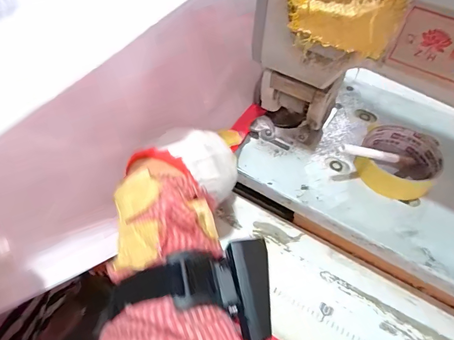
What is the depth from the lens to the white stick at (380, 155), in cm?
34.6
